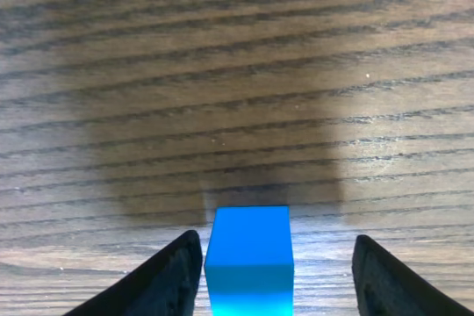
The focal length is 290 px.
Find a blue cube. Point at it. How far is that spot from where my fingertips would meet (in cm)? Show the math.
Where the fingertips would meet: at (276, 249), depth ≈ 9.9 cm
Blue cube: at (249, 259), depth ≈ 8.1 cm
Ahead = object depth − fingertip depth = 8.1 − 9.9 = -1.8 cm
Right of the fingertips ≈ -0.8 cm
Down from the fingertips ≈ -0.3 cm
Straight-line distance = √(ahead² + right² + down²) = √((-1.8)² + (-0.8)² + (-0.3)²) = 2.0 cm
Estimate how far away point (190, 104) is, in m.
0.089
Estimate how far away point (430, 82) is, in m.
0.086
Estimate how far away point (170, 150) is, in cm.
9.5
